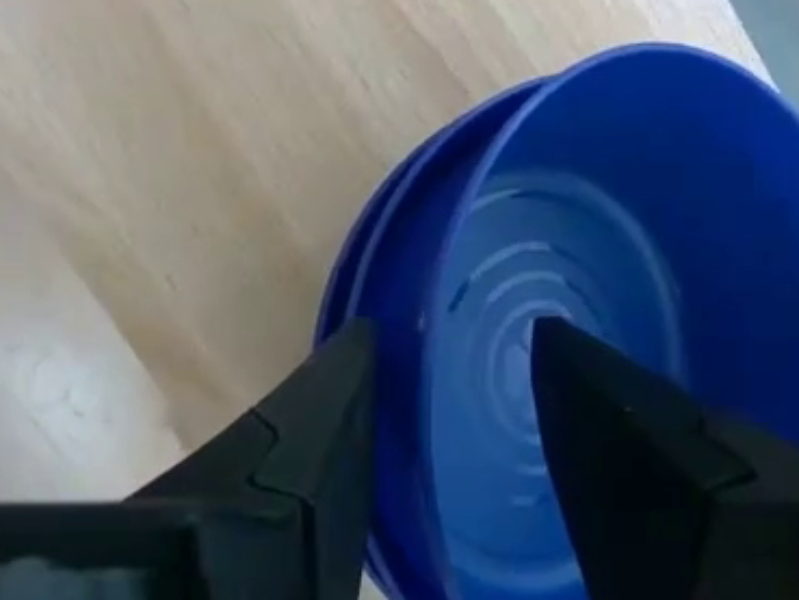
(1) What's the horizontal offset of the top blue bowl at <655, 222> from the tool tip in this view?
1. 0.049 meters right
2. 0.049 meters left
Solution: 1
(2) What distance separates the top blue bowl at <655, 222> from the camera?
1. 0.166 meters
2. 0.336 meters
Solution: 1
